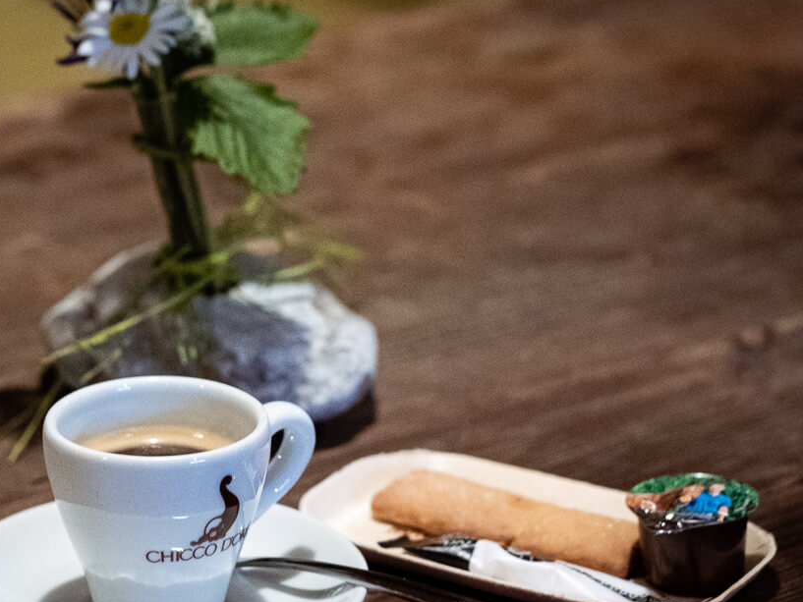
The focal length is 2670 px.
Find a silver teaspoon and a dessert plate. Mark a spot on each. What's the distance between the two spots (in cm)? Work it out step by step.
Silver teaspoon: pixel (393, 586), depth ~ 74.9 cm
Dessert plate: pixel (504, 564), depth ~ 79.0 cm
Difference in the image plane ~ 3.4 cm
Depth difference = 79.0 - 74.9 = 4.1 cm
Total distance = sqrt(difference in the image plane**2 + depth difference**2) = sqrt(3.4**2 + 4.1**2) = 5.3 cm
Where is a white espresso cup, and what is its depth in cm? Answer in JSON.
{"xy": [167, 498], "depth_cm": 73.2}
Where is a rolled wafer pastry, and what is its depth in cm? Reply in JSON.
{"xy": [508, 519], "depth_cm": 82.0}
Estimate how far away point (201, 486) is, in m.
0.73
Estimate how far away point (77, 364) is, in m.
0.92
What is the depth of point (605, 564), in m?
0.80
